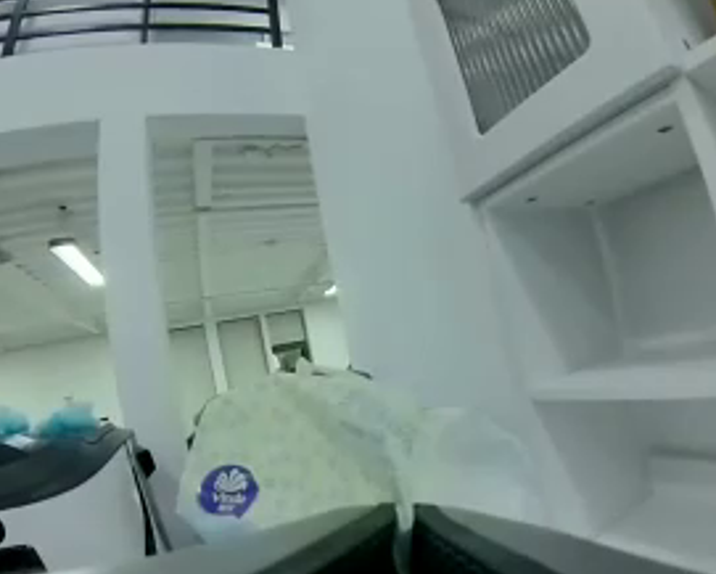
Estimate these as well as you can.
So how far away from us is the pack located at <286, 443> in this picture, in centimeters? Roughly is fine. Answer: 14 centimeters.
Next, the distance between the pack located at <286, 443> and the surface at <220, 334>. In centimeters, please. Roughly is fine. Answer: 486 centimeters.
Is the surface at <601, 133> more remote from the camera than the surface at <675, 64>? Reply YES or NO. Answer: YES.
Depth estimate for the surface at <402, 347>, please. In centimeters, please. Roughly is fine. Answer: 129 centimeters.
The surface at <220, 334> and the surface at <286, 175>: which of them is farther from the lens? Answer: The surface at <220, 334>.
